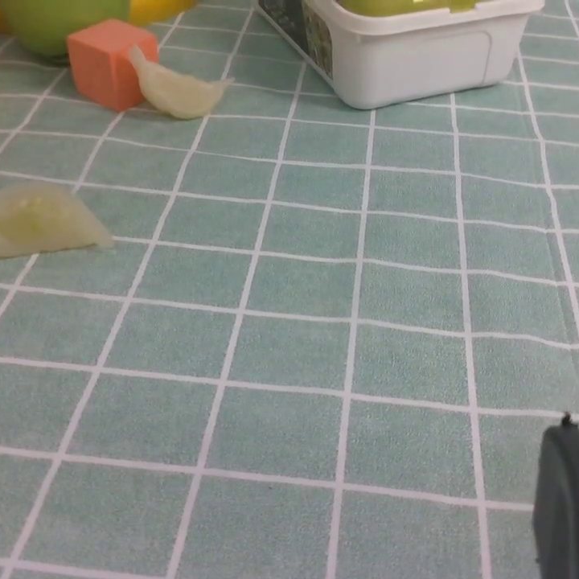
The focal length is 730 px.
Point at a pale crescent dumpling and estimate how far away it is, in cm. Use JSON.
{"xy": [34, 219], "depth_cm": 32.0}
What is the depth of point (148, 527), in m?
0.234
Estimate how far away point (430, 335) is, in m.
0.304
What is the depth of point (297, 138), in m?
0.414
